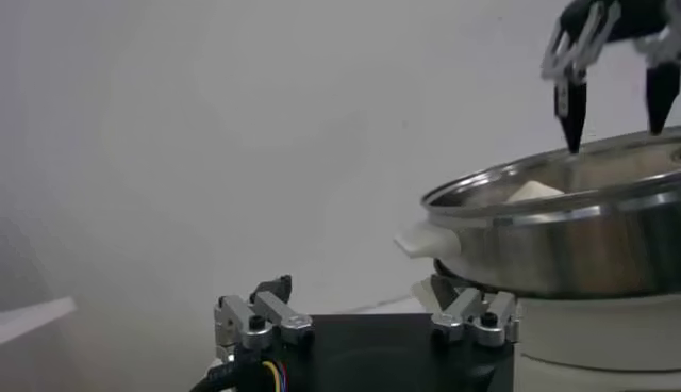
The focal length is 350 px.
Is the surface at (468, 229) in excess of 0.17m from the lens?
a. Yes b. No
a
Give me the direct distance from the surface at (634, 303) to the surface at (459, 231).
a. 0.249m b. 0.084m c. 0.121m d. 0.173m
c
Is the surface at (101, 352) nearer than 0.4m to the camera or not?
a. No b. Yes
a
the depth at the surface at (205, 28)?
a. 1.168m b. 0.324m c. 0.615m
c
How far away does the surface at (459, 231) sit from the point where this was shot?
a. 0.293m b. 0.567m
a
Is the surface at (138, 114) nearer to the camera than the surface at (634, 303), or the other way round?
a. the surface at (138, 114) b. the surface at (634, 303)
b
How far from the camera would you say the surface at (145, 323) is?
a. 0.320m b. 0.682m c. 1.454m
b
